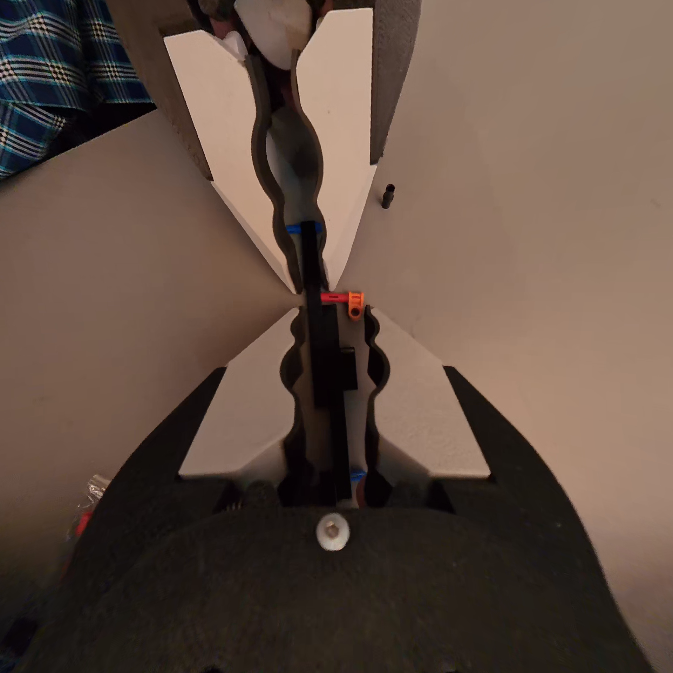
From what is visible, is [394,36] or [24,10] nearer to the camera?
[394,36]

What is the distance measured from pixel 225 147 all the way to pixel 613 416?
8.97 inches

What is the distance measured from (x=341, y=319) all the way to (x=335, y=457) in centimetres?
7.5

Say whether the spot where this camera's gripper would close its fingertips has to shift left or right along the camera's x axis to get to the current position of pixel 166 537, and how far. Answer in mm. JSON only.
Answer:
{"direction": "left", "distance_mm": 32}

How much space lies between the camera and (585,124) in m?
0.164

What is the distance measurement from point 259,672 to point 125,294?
0.183 meters

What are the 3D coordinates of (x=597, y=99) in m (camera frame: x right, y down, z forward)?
(0.153, -0.139, 0.165)

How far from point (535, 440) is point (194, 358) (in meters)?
0.194

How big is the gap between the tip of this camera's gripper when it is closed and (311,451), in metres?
0.080

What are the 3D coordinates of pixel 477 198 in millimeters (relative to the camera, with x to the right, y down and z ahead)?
(81, -80, 163)

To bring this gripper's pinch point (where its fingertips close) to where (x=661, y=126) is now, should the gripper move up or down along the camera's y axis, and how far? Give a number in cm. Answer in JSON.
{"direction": "up", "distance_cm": 10.7}

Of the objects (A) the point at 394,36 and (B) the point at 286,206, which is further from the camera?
(B) the point at 286,206

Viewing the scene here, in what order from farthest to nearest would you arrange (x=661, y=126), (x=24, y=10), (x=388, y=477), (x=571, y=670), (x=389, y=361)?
(x=661, y=126)
(x=24, y=10)
(x=389, y=361)
(x=388, y=477)
(x=571, y=670)

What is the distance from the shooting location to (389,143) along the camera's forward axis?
167mm

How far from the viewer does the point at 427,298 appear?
0.525 ft

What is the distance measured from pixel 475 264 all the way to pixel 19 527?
0.292 meters

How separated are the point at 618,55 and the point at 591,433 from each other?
221 mm

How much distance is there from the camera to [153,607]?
0.041m

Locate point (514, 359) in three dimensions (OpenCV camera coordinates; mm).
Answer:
(99, 13, 156)

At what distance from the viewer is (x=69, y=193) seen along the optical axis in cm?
16.8

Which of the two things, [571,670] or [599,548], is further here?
[599,548]

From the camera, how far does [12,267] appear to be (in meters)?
0.166

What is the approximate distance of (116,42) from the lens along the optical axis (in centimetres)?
18.4

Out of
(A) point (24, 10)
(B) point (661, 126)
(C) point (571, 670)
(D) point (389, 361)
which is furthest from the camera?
(B) point (661, 126)

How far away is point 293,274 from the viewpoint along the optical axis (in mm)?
145

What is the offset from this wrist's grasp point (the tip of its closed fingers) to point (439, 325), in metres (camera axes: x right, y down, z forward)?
(0.058, 0.009, 0.006)

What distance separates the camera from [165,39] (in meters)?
0.089
